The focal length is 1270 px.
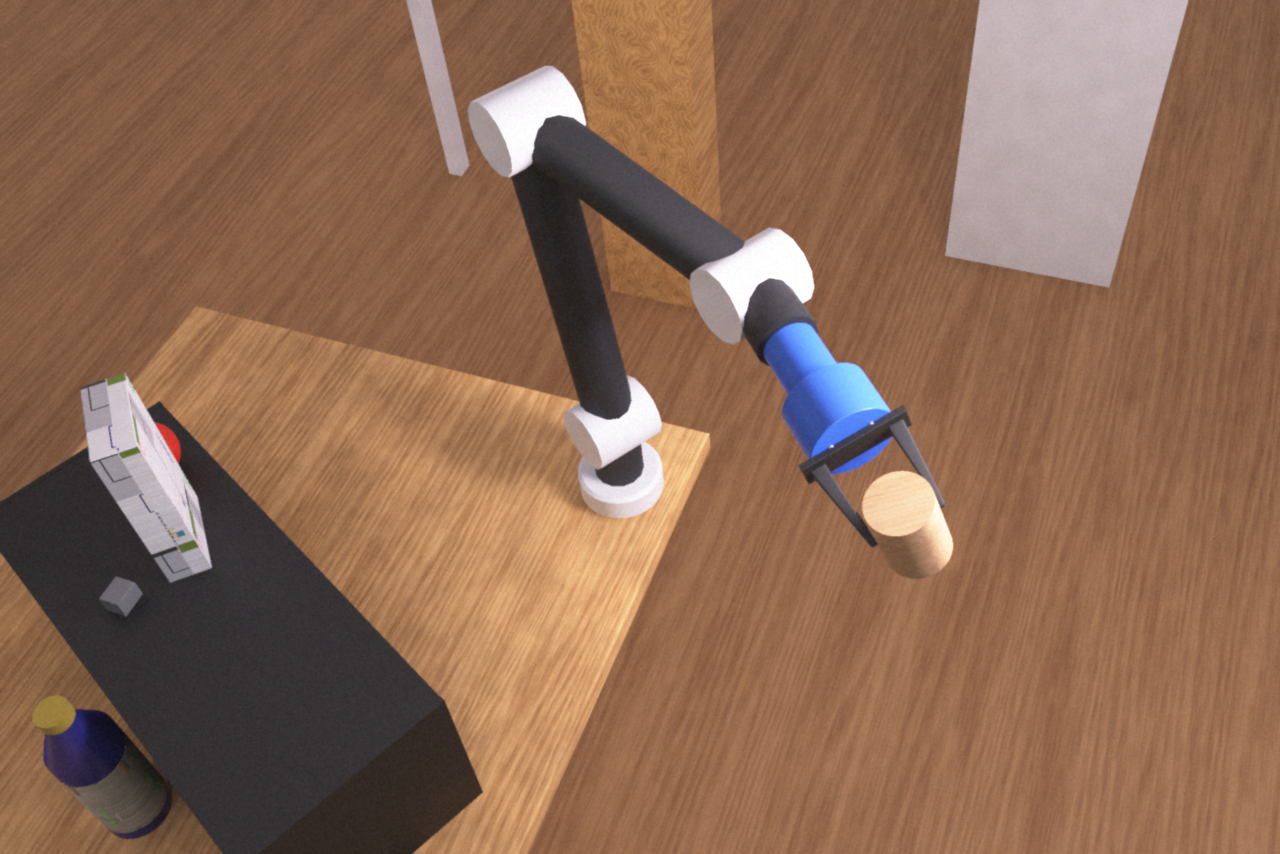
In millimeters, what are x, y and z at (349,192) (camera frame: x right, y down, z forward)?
(-657, -531, 2883)

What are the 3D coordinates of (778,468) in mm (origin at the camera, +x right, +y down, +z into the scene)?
(248, 74, 2280)

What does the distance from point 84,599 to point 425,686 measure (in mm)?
339

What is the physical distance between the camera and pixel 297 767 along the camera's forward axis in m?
1.026

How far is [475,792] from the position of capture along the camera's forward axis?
3.873 feet

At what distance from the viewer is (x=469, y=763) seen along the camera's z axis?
3.747 ft

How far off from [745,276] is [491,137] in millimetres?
253

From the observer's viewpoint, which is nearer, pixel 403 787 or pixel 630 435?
pixel 403 787

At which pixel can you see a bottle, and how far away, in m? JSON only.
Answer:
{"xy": [102, 768], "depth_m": 1.098}

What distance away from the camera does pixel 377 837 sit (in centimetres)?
109.8

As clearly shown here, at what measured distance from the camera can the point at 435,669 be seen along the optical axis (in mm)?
1280

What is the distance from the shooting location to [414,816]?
1.124 metres

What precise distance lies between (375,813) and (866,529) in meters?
0.489

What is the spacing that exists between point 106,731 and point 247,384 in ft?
1.815

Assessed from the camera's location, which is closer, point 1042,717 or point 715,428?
point 1042,717

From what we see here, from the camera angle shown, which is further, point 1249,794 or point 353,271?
point 353,271

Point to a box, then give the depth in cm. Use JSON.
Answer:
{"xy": [144, 476], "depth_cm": 105.1}

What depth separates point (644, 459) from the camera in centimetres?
138.5

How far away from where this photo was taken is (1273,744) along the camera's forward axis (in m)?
1.877
